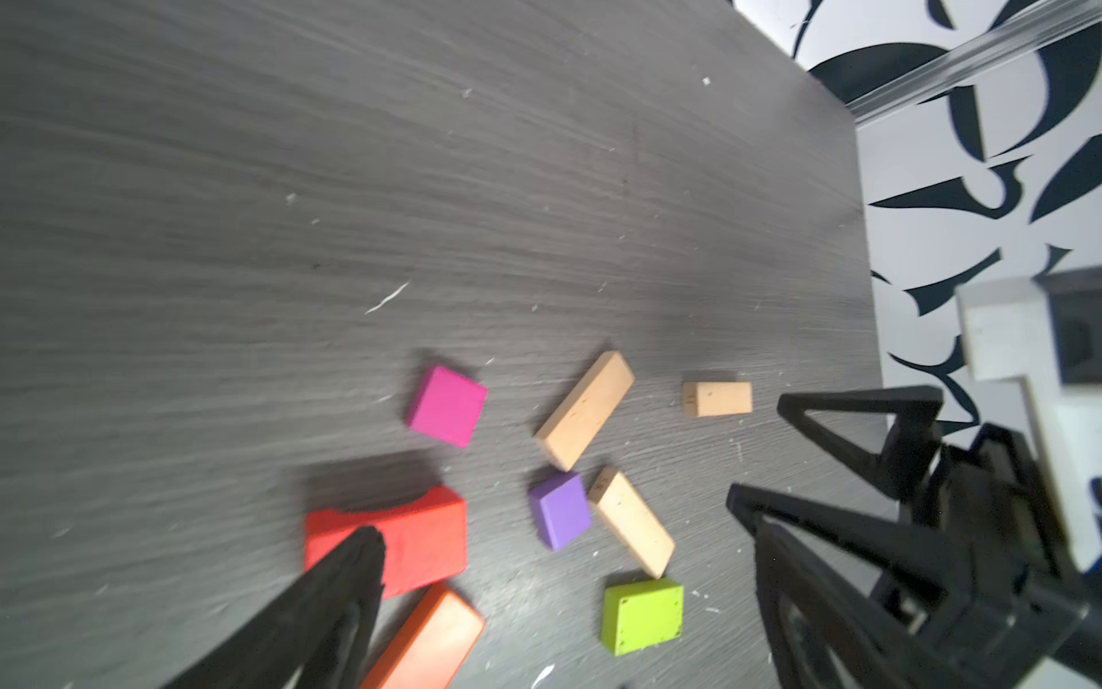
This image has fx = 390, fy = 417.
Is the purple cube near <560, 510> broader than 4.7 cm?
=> No.
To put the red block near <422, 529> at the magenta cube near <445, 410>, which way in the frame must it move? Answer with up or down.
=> up
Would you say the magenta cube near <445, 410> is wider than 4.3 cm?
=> No.
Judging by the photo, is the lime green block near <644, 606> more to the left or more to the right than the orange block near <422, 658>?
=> right
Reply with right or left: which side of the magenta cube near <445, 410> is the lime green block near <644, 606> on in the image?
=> right
